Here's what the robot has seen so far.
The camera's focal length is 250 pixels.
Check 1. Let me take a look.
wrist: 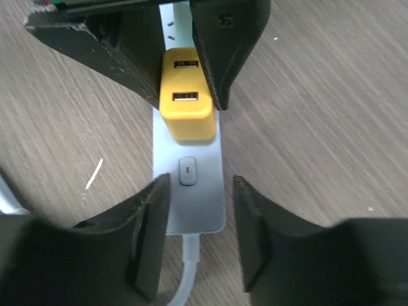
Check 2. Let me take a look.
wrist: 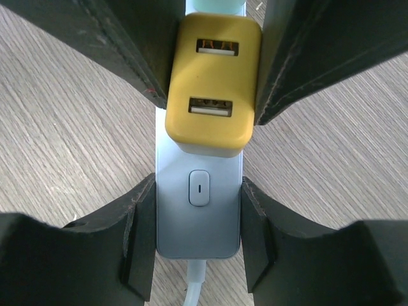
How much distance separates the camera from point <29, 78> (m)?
0.188 m
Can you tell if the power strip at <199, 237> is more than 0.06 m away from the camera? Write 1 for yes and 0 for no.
1
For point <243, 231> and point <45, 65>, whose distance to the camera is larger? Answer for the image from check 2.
Point <45, 65>
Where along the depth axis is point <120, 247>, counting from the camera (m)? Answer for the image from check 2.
0.073 m
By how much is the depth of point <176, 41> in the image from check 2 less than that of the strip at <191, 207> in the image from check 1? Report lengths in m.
0.086 m
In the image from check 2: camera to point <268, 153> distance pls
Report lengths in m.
0.194 m
